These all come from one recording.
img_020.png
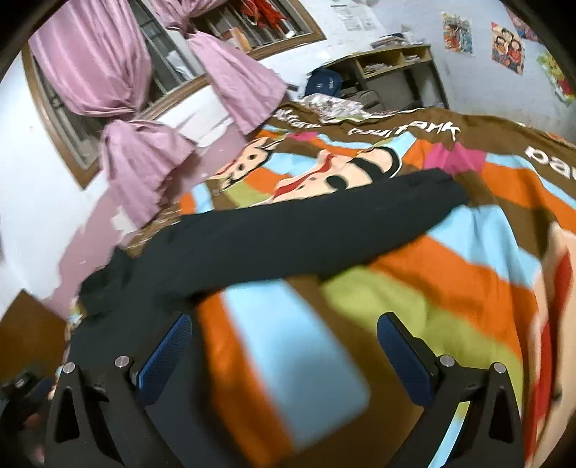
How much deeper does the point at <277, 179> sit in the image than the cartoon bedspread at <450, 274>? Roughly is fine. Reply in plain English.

It's 442 millimeters farther away.

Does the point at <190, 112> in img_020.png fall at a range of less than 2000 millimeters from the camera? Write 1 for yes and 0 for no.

1

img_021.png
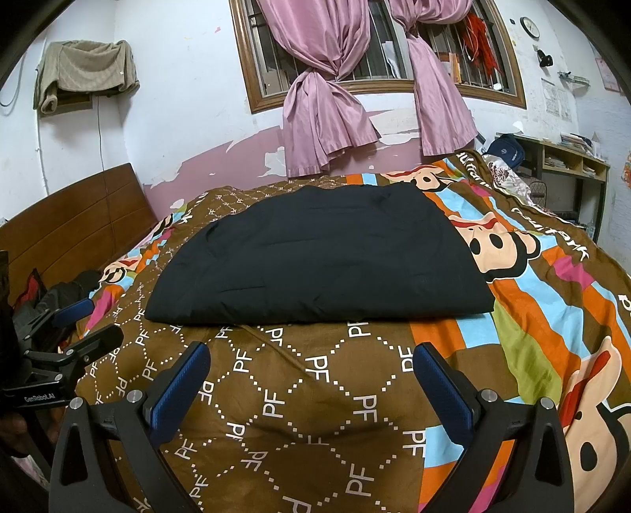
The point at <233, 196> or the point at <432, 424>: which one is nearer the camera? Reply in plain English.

The point at <432, 424> is in front.

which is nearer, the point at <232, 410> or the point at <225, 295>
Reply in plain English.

The point at <232, 410>, I think.

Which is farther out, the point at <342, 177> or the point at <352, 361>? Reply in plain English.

Probably the point at <342, 177>.

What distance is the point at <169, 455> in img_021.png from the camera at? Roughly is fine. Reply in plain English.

Somewhere near 194 millimeters.

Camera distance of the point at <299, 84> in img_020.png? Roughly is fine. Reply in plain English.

Looks like 1051 millimeters.

